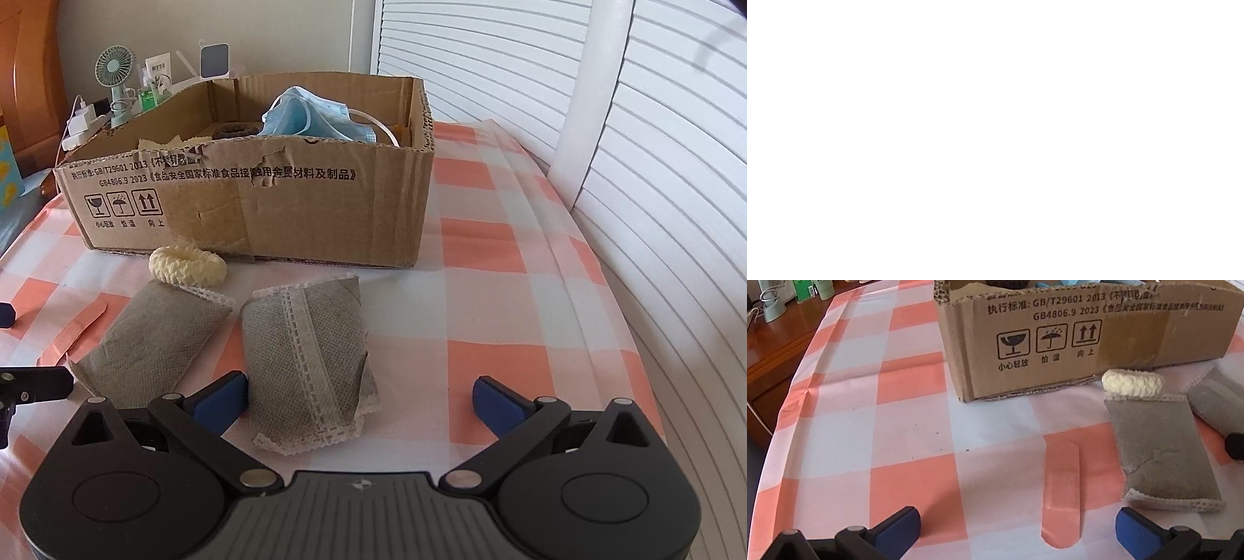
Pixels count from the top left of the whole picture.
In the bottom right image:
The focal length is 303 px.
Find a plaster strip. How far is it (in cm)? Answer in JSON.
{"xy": [1061, 494], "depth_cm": 15.8}
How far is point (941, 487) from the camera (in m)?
0.162
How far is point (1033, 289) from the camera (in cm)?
14.8
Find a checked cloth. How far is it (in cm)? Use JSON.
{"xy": [908, 426], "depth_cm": 19.0}
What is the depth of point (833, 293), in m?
0.481
